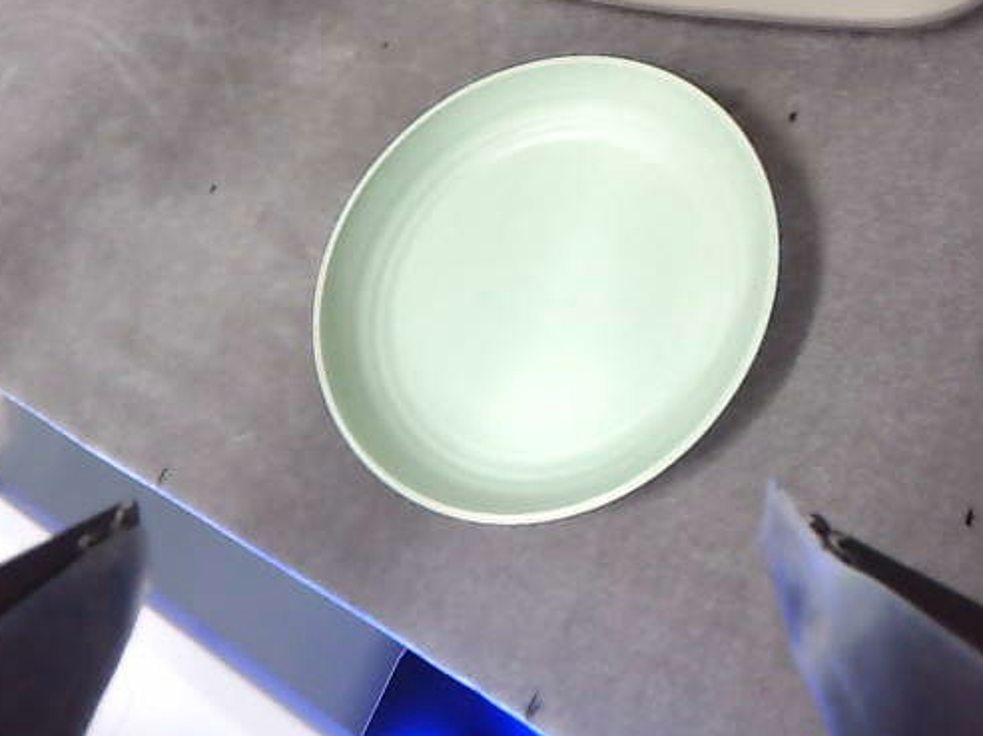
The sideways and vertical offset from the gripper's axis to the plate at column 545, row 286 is 3.5 cm right and 3.9 cm down.
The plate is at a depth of 38.0 cm.
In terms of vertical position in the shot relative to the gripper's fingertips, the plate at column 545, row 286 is further up.
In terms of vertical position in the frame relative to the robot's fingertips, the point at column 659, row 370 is further up.
